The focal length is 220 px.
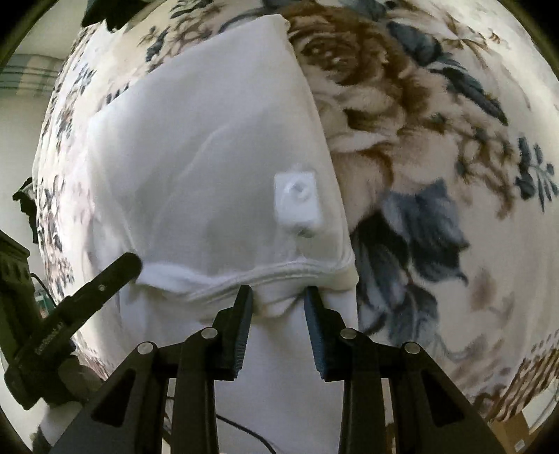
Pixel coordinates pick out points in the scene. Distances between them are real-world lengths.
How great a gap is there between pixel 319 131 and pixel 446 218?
8.5 centimetres

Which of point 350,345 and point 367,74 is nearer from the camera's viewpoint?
point 350,345

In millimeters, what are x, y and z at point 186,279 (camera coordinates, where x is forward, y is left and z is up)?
(133, 61, -29)

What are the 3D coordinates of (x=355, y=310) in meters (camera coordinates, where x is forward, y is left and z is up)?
(0.108, -0.042, -0.040)

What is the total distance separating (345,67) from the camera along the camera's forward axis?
0.10 metres

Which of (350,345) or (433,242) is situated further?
(433,242)

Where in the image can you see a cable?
(254, 433)

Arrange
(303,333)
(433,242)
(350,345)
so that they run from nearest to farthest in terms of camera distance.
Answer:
(350,345) → (433,242) → (303,333)

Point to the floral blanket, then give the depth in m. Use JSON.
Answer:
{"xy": [437, 122], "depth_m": 0.088}

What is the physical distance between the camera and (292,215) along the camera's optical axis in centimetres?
10.5

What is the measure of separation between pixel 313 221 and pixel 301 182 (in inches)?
0.79

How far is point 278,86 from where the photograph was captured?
97mm

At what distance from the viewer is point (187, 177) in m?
0.12

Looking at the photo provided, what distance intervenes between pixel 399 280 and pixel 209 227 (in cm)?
11.3

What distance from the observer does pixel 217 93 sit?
10.3 cm

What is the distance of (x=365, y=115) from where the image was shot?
0.10m

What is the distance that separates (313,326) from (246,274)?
0.05m

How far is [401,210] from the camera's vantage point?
0.10m

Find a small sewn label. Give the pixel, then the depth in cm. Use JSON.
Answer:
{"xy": [299, 199], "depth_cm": 10.2}

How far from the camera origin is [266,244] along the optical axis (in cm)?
11.4
